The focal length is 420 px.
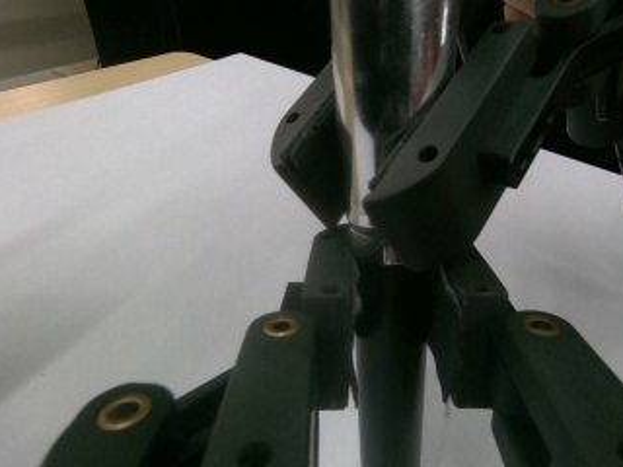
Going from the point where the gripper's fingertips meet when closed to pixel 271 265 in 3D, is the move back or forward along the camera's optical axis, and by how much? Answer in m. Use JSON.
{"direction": "forward", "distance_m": 0.145}

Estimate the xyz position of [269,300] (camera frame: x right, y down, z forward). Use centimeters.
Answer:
(-2.2, 3.7, 23.5)

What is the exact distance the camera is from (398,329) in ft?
0.284

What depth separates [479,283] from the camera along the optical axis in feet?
0.233

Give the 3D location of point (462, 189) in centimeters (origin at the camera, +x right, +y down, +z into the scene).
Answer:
(2.0, -0.6, 5.6)

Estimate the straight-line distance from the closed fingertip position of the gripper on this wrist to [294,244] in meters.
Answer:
0.165

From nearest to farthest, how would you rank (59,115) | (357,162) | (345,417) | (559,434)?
(559,434)
(357,162)
(345,417)
(59,115)

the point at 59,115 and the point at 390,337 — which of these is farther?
the point at 59,115

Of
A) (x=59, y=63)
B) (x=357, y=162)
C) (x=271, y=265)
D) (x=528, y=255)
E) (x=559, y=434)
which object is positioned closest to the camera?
(x=559, y=434)

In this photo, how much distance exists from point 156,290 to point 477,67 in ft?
0.684

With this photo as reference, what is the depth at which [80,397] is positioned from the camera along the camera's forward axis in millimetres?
184

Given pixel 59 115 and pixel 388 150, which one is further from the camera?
pixel 59 115

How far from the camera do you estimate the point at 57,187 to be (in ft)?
0.968

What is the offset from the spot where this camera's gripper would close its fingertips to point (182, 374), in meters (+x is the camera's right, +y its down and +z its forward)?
(-0.077, 0.056, 0.084)

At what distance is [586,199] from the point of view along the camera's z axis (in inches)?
14.40

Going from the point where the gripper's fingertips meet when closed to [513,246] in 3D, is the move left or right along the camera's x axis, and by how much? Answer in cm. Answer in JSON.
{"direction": "right", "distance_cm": 12.8}

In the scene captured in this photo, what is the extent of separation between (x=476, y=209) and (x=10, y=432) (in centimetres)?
19.4

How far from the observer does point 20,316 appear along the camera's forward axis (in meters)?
0.212

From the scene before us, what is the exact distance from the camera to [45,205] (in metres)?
0.280

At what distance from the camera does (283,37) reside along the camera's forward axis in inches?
44.15

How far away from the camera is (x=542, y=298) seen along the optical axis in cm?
25.8

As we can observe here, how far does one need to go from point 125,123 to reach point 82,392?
25.7cm

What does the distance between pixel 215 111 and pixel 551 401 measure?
1.343 feet

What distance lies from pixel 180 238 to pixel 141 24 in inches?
48.63

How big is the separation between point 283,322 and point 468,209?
3.5 cm

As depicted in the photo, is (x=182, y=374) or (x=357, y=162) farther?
(x=182, y=374)

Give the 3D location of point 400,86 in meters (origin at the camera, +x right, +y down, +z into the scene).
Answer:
(0.014, -0.022, 0.063)
